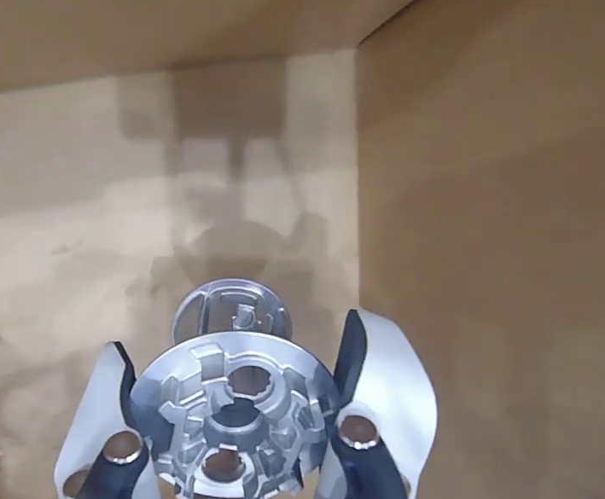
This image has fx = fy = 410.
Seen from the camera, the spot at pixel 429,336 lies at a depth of 0.160 m.
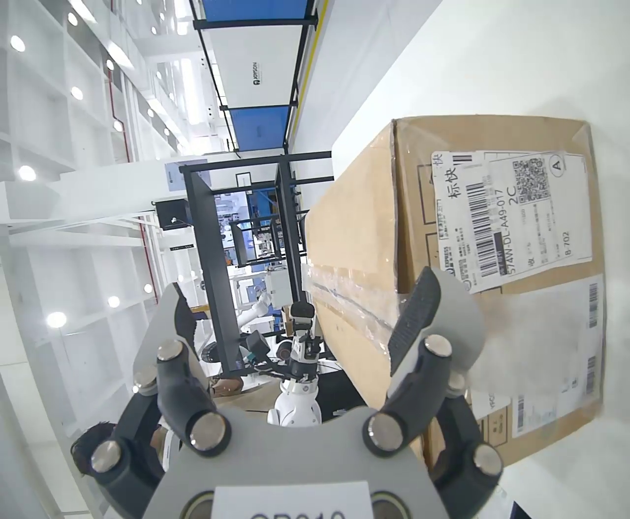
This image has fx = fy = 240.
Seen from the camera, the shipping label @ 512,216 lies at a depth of 0.145 m.
